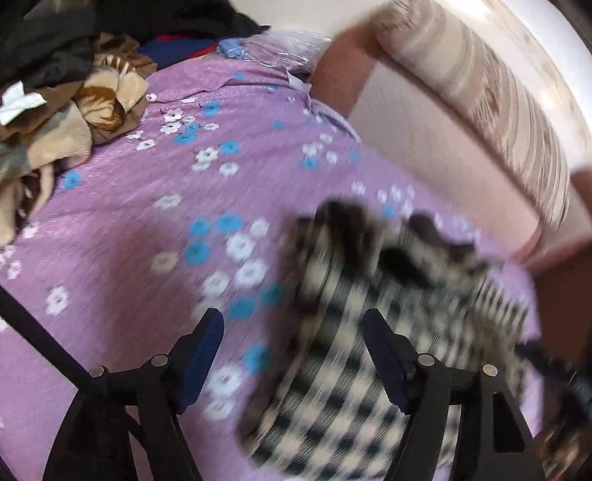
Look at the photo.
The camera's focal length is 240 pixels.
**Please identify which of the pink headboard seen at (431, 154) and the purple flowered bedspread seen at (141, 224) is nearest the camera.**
the purple flowered bedspread

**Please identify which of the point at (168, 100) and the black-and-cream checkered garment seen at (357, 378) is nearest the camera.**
the black-and-cream checkered garment seen at (357, 378)

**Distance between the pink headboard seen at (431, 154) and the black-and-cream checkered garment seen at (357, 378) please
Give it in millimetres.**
approximately 453 millimetres

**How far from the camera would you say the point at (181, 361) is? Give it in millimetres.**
approximately 69 millimetres

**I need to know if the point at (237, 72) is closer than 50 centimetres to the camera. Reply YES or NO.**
YES

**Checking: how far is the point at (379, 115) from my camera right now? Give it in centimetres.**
approximately 40 centimetres

